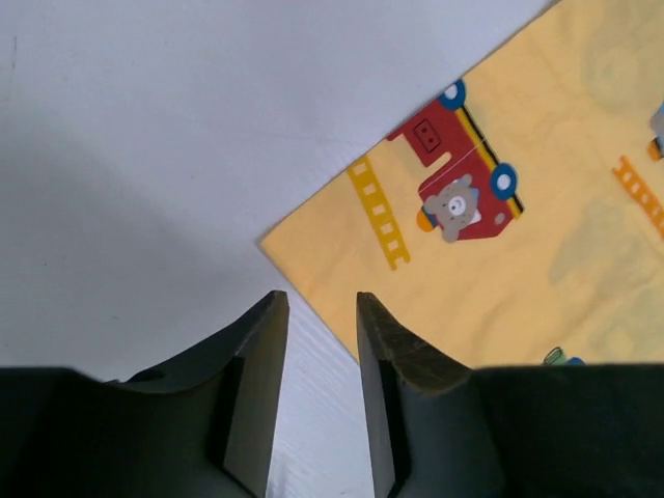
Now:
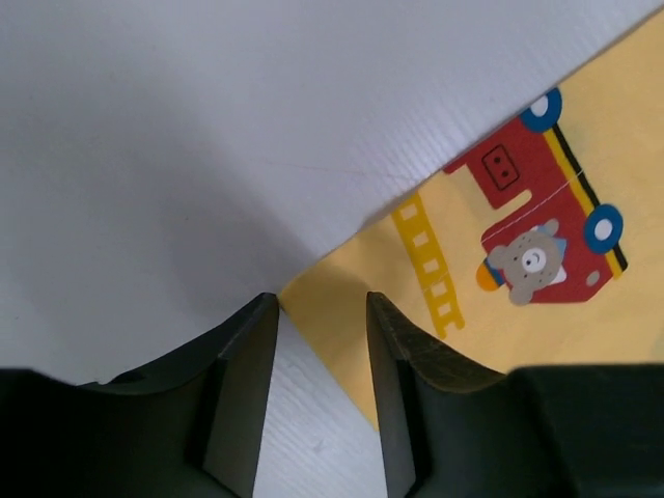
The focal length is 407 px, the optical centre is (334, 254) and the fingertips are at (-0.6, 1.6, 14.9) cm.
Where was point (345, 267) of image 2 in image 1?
[315, 214]
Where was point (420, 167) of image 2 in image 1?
[368, 136]
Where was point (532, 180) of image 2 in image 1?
[450, 145]
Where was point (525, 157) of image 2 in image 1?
[444, 128]
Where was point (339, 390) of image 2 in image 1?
[318, 320]
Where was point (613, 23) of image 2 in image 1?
[495, 34]
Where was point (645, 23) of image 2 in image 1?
[517, 34]
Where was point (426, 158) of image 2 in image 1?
[373, 128]
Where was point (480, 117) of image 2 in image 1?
[410, 99]
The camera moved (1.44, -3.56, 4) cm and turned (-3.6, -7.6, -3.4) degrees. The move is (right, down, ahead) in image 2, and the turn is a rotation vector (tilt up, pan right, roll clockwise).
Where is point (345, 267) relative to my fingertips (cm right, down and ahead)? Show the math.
In image 1: (315, 214)
Lens distortion: small
With the camera's turn undone = (315, 214) rotated by (3.6, 7.6, 3.4) degrees = (372, 188)
Parallax in y = 188 − 267 = -79 px
Pixels from centre = 188 − 254 = -66 px
Depth = (focal length × move down − pixels from centre × move ahead) ÷ parallax = (407 × (-3.56) − (-66) × 4) ÷ (-79) = (-1448.92 − (-264)) ÷ (-79) = -1184.92 ÷ (-79) = 15.0 cm
Right of the camera = (x − centre x) × depth ÷ focal length = (345 − 334) × 15.0 ÷ 407 = 0.4 cm
Down from the camera = (y − centre y) × depth ÷ focal length = (267 − 254) × 15.0 ÷ 407 = 0.5 cm
From the fingertips = (right, down, depth) − fingertips = (0.4, 0.5, 15.0) − (-0.6, 1.6, 14.9) = (1.0, -1.1, 0.1) cm
Between the fingers? maybe
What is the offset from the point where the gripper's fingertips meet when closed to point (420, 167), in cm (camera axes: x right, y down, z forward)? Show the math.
In image 1: (368, 136)
Lens distortion: small
With the camera's turn undone = (368, 136) rotated by (3.6, 7.6, 3.4) degrees = (433, 109)
Parallax in y = 109 − 167 = -58 px
Pixels from centre = 109 − 254 = -145 px
Depth = (focal length × move down − pixels from centre × move ahead) ÷ parallax = (407 × (-3.56) − (-145) × 4) ÷ (-58) = (-1448.92 − (-580)) ÷ (-58) = -868.92 ÷ (-58) = 15.0 cm
Right of the camera = (x − centre x) × depth ÷ focal length = (420 − 334) × 15.0 ÷ 407 = 3.2 cm
Down from the camera = (y − centre y) × depth ÷ focal length = (167 − 254) × 15.0 ÷ 407 = -3.2 cm
From the fingertips = (right, down, depth) − fingertips = (3.2, -3.2, 15.0) − (-0.6, 1.6, 14.9) = (3.8, -4.8, 0.1) cm
Between the fingers? no
